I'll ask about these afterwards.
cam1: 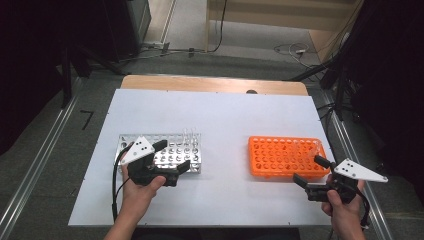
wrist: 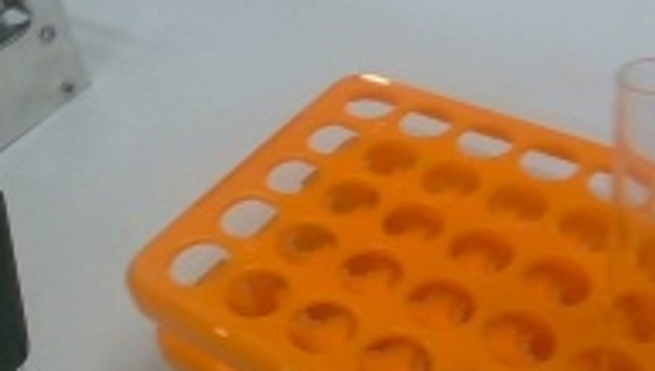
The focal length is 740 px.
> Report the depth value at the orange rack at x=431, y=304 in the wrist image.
About 0.197 m.
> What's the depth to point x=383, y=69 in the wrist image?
About 0.368 m.
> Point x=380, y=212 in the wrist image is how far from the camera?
About 0.222 m.
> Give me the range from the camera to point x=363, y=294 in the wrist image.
About 0.202 m.
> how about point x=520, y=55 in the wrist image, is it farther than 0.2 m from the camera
Yep.
